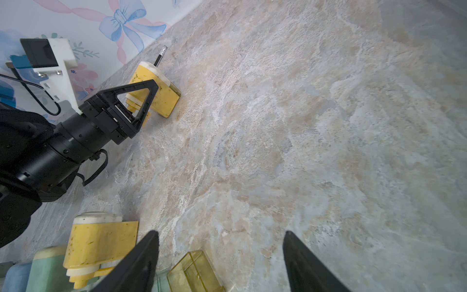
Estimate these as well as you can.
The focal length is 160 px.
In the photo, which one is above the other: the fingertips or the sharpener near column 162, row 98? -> the sharpener near column 162, row 98
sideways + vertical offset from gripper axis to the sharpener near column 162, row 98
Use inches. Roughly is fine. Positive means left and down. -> 5, -1
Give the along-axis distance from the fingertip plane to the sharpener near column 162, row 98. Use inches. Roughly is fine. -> 10
